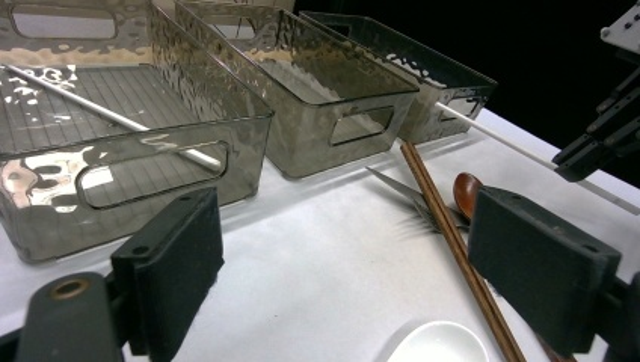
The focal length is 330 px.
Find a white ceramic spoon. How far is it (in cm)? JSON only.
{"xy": [441, 341], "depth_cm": 19.3}
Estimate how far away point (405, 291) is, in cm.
22.9
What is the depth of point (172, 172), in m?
0.262
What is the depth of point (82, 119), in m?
0.285
